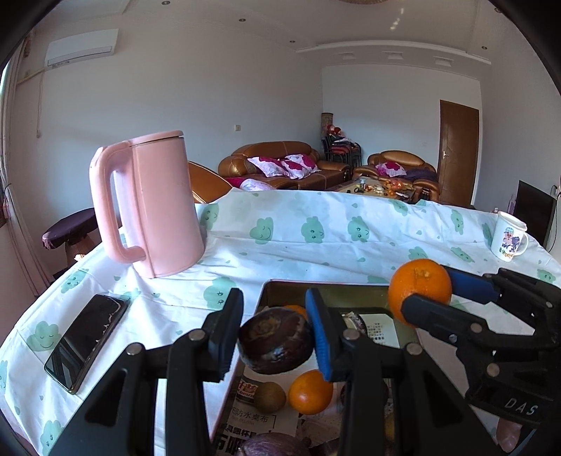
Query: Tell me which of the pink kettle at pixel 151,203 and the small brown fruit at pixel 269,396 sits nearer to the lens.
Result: That would be the small brown fruit.
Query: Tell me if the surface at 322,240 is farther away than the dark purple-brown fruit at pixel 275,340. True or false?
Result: true
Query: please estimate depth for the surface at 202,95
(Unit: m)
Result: That's 2.085 metres.
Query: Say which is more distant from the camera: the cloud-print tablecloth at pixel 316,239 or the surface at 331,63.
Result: It's the surface at 331,63.
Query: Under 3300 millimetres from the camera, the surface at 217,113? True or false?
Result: true
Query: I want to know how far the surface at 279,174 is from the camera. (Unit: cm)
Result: 245.4 centimetres from the camera.
